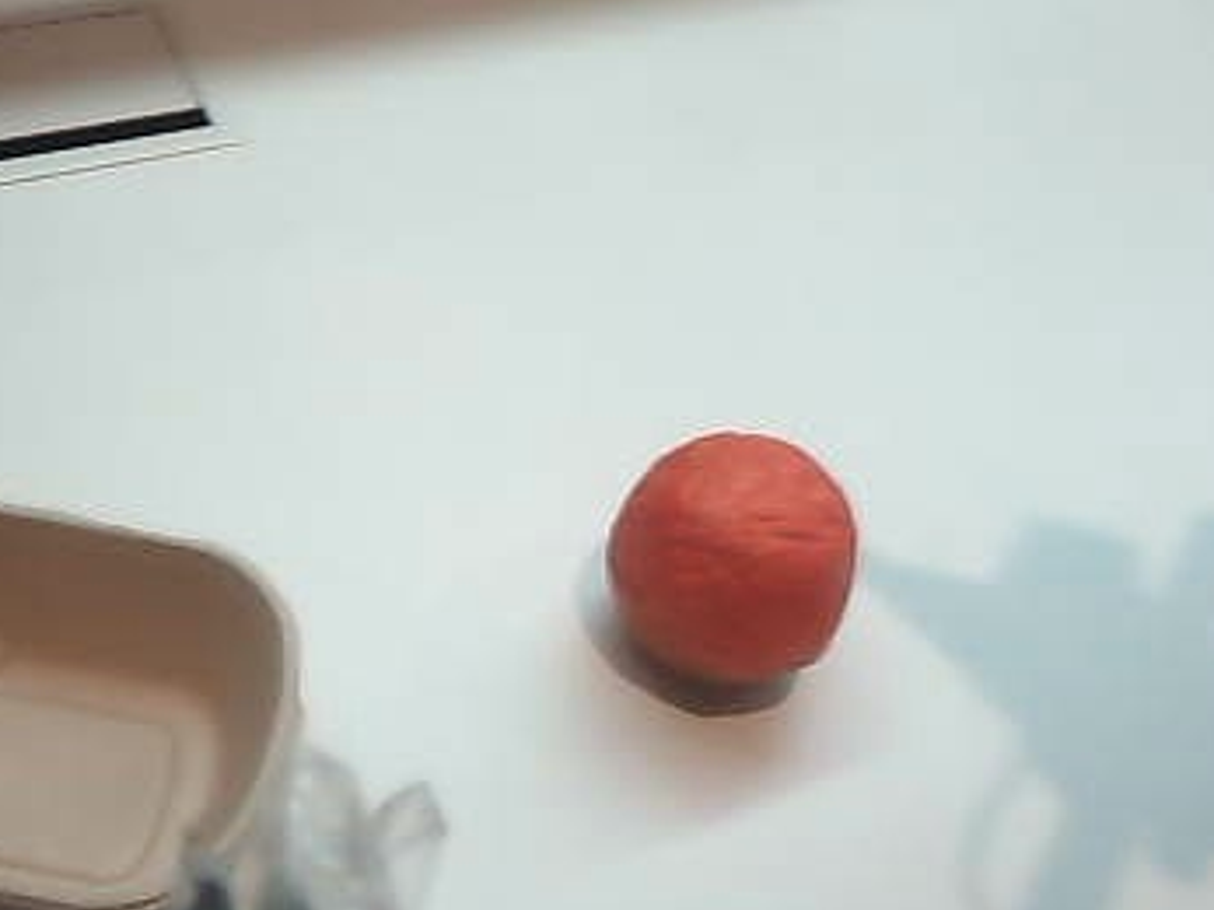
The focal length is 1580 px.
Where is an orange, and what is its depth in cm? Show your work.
Location: (736, 533)
Edge pixels: (732, 435), (732, 680)
Apparent size = 680 - 435 = 245 px
Physical size ≈ 7.2 cm
Distance from the camera = focal length × physical size / apparent size = 1580 × 7.2 / 245 = 46.4 cm
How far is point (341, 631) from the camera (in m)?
0.495
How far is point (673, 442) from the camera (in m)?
0.571
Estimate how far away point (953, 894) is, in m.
0.447
